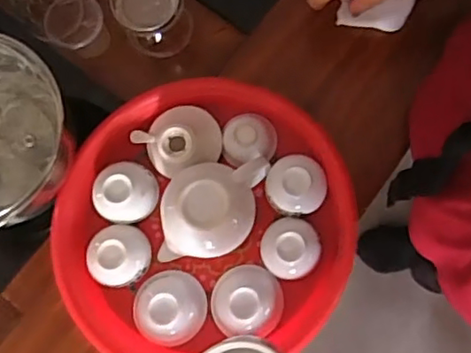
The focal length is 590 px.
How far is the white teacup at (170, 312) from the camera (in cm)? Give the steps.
Opposite edges: (171, 269), (171, 346)
Physical size ~ 6.6 cm
Size in the image = 346 - 269 = 77 px
Depth = focal length * physical size / size in the image = 590 * 6.6 / 77 = 50.6 cm
